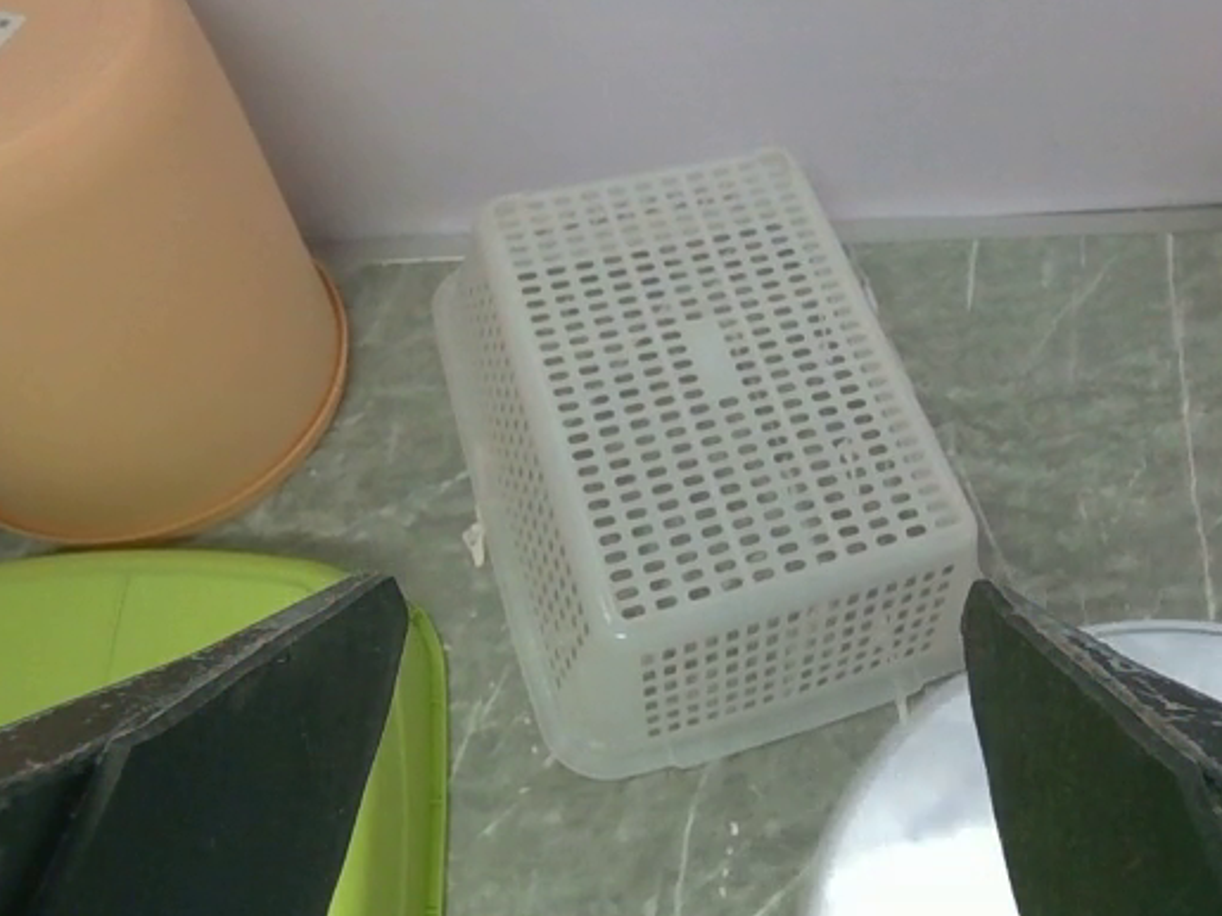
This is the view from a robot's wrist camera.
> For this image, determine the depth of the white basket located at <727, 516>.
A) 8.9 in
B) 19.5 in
B
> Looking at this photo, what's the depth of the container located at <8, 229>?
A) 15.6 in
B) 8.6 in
A
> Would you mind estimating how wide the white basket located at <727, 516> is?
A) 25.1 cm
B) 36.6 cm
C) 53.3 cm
A
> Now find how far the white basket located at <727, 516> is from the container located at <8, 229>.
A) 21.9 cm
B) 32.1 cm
B
